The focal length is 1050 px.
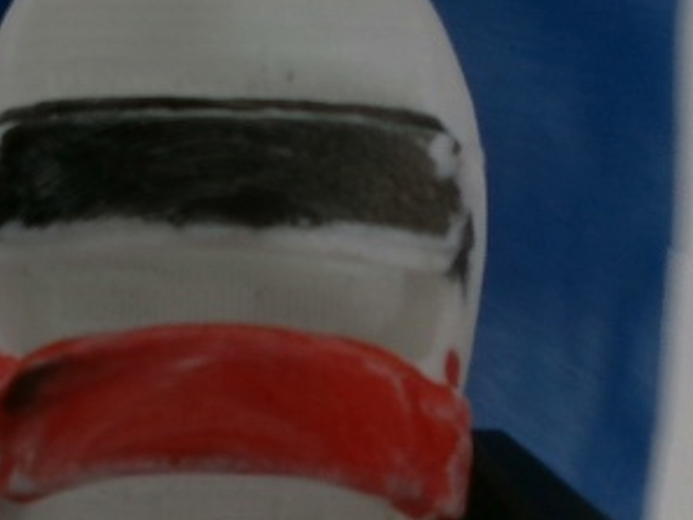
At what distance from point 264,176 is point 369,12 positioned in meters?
0.024

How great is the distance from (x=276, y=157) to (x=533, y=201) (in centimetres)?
8.9

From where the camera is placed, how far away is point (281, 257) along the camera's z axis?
3.58 inches

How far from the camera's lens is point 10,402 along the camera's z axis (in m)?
0.087

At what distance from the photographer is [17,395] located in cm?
8.6

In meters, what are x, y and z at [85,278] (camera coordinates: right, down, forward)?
(-0.023, 0.002, 0.090)

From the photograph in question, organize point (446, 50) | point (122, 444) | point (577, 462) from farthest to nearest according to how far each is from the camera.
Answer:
point (577, 462) → point (446, 50) → point (122, 444)

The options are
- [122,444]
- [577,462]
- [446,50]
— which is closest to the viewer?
[122,444]

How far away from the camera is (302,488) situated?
0.087 m

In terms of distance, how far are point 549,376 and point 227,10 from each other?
0.344ft

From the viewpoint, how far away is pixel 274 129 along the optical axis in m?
0.093

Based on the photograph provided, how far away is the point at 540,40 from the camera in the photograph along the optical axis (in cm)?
16.6

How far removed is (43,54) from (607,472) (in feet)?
0.430

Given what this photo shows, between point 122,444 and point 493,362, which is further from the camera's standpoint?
point 493,362

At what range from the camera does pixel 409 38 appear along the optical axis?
16.1 centimetres

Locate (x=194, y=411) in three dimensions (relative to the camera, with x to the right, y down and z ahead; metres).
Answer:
(-0.012, 0.012, 0.086)

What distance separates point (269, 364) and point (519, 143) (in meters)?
0.093

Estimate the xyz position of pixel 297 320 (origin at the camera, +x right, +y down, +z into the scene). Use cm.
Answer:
(-0.4, 0.5, 9.2)

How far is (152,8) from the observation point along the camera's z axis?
9.8 cm

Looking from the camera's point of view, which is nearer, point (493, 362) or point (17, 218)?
point (17, 218)

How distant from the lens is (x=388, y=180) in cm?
9.6

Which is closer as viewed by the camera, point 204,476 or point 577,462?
point 204,476
